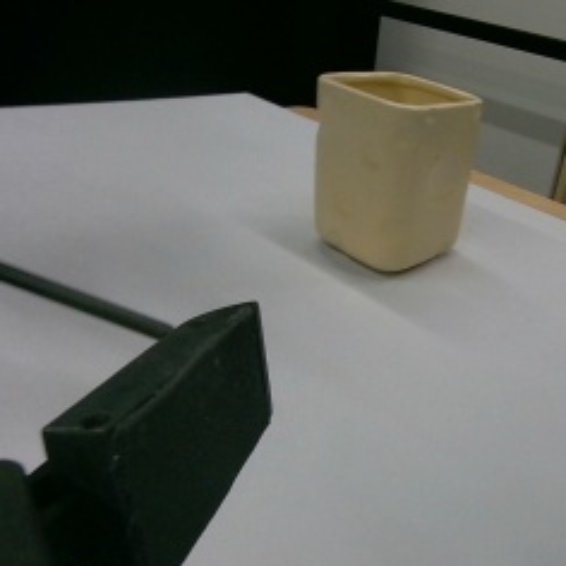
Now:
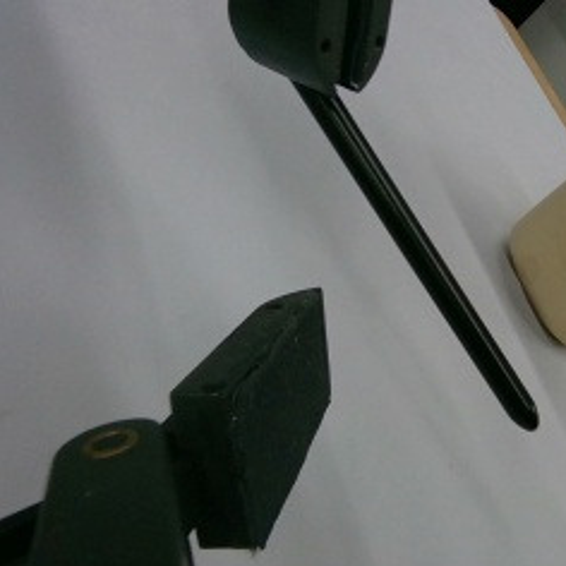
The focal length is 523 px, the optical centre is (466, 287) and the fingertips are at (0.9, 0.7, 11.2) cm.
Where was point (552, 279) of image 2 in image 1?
[351, 232]
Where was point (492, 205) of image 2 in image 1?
[300, 220]
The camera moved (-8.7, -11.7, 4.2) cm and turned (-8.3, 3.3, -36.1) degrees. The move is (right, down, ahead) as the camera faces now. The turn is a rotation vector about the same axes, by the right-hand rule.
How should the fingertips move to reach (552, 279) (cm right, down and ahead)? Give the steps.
Match in image 1: (351, 232)
Lens distortion: small
With the camera's turn undone = (351, 232) rotated by (8.3, -3.3, 36.1) degrees = (398, 87)
Disparity in y = 87 − 279 = -192 px
Pixels from centre = 87 − 287 = -200 px
Depth = (focal length × move down − pixels from centre × move ahead) / disparity = (523 × (-11.7) − (-200) × 4.2) / (-192) = (-6119.1 − (-840)) / (-192) = -5279.1 / (-192) = 27.5 cm
Right of the camera = (x − centre x) × depth / focal length = (552 − 466) × 27.5 / 523 = 4.5 cm
Down from the camera = (y − centre y) × depth / focal length = (279 − 287) × 27.5 / 523 = -0.4 cm
From the fingertips = (right, down, depth) − fingertips = (4.5, -0.4, 27.5) − (0.9, 0.7, 11.2) = (3.6, -1.1, 16.3) cm
Would closing now pinch that exact spot? no
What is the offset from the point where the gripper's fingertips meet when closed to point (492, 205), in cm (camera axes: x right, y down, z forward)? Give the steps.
Match in image 1: (300, 220)
Lens distortion: small
With the camera's turn undone = (300, 220) rotated by (8.3, -3.3, 36.1) degrees = (361, 43)
Disparity in y = 43 − 205 = -162 px
Pixels from centre = 43 − 287 = -244 px
Depth = (focal length × move down − pixels from centre × move ahead) / disparity = (523 × (-11.7) − (-244) × 4.2) / (-162) = (-6119.1 − (-1024.8)) / (-162) = -5094.3 / (-162) = 31.4 cm
Right of the camera = (x − centre x) × depth / focal length = (492 − 466) × 31.4 / 523 = 1.6 cm
Down from the camera = (y − centre y) × depth / focal length = (205 − 287) × 31.4 / 523 = -4.9 cm
From the fingertips = (right, down, depth) − fingertips = (1.6, -4.9, 31.4) − (0.9, 0.7, 11.2) = (0.7, -5.6, 20.2) cm
Would closing now pinch that exact spot? no
